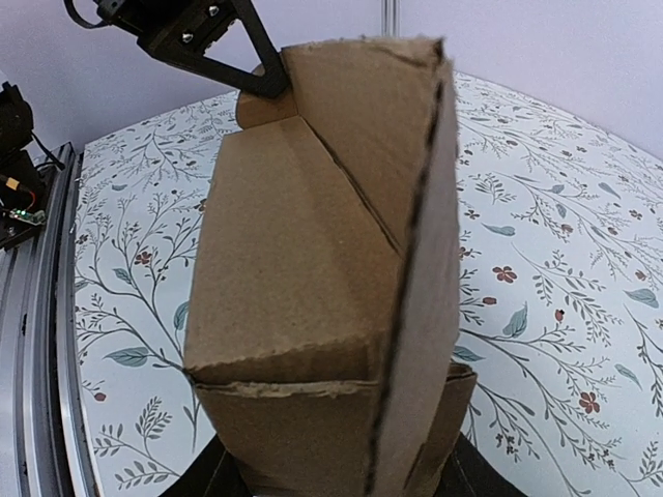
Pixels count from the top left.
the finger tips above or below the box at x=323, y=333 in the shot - Below.
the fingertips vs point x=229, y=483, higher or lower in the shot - Higher.
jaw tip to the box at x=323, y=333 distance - 50 mm.
